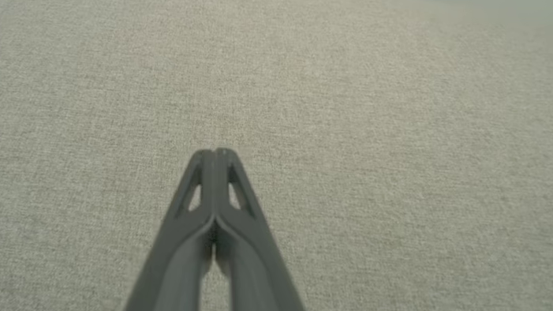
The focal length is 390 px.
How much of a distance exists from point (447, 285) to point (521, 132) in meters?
0.145

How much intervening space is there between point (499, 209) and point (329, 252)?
0.349 feet

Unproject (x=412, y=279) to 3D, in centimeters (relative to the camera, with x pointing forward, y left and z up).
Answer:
(19.8, -6.3, -5.8)

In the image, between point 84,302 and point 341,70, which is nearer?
point 84,302

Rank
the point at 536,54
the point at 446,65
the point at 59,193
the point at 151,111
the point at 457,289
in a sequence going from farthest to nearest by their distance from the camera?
the point at 536,54 > the point at 446,65 > the point at 151,111 > the point at 457,289 > the point at 59,193

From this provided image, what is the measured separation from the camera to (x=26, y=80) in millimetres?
223

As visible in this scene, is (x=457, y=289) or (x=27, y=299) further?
(x=457, y=289)

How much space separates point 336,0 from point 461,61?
0.145 meters

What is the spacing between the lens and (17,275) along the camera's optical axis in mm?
150

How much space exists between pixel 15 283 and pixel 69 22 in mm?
219

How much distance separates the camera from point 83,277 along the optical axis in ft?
0.515

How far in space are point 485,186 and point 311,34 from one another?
0.177 meters

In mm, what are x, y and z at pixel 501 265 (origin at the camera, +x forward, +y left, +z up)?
(214, -110, -54)

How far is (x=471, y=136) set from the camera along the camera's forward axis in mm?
276

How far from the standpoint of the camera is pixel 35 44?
25.3 centimetres

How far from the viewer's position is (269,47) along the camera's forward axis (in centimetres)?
30.6

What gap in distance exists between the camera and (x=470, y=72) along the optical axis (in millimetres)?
338

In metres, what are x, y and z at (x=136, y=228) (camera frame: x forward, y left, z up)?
(0.177, 0.066, -0.035)

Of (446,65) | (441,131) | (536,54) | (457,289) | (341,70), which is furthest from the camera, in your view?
(536,54)

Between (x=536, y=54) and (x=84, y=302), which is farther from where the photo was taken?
(x=536, y=54)

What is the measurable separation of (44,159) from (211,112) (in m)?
0.101

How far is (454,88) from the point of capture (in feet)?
1.029

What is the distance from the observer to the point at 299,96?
10.56 inches
